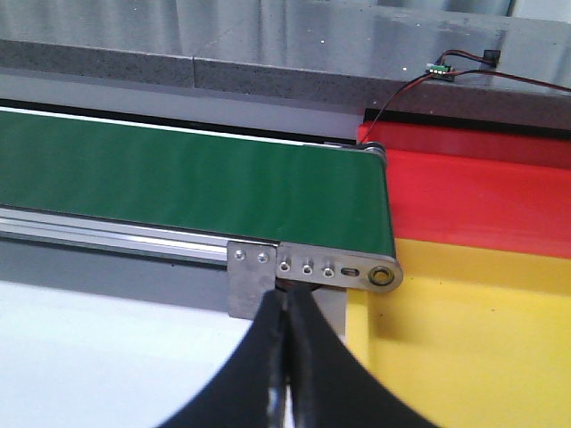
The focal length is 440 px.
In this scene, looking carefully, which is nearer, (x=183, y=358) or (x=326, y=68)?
(x=183, y=358)

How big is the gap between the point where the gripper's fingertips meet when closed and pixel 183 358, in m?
0.201

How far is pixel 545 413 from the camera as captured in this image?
26.8 centimetres

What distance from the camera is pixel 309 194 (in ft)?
1.115

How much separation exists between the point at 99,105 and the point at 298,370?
615mm

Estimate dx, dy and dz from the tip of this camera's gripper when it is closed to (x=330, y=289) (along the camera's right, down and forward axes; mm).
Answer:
(33, 32, 209)

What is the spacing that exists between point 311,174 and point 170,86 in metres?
0.297

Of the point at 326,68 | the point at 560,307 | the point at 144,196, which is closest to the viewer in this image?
the point at 144,196

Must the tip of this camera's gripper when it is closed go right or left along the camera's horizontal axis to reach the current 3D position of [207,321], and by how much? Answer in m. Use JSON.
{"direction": "left", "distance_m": 0.057}

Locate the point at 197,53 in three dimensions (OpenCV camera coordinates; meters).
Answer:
(-0.109, -0.193, 0.565)

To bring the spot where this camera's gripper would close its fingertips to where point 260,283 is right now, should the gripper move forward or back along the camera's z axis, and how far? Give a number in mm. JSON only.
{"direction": "forward", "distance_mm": 186}

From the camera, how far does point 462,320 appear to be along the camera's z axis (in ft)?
1.079

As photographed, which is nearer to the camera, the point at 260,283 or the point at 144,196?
the point at 260,283

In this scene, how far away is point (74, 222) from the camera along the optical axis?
0.300 meters

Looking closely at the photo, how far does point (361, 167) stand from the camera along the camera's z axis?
0.382 meters

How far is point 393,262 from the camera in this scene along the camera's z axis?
27.8 cm

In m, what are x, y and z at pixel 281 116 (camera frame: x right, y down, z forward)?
(-0.001, -0.117, 0.587)

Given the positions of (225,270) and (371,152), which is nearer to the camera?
(225,270)

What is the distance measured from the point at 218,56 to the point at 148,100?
119 mm

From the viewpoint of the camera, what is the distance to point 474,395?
277 millimetres

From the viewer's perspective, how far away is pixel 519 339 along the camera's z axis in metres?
0.317

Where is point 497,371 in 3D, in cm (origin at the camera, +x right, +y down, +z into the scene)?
(14.1, 11.1, 29.2)

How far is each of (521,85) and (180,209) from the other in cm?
43.8

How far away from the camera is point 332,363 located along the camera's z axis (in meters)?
0.078

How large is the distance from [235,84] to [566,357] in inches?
17.25

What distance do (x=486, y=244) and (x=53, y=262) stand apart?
35.2 cm

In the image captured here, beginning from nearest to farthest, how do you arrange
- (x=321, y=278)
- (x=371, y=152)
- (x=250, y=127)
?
(x=321, y=278) < (x=371, y=152) < (x=250, y=127)
